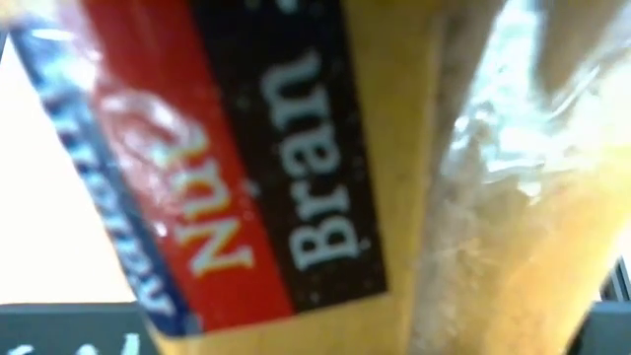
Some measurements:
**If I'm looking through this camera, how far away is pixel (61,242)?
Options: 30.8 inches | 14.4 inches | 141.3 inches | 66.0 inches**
14.4 inches

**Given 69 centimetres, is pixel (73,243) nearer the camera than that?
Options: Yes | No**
Yes

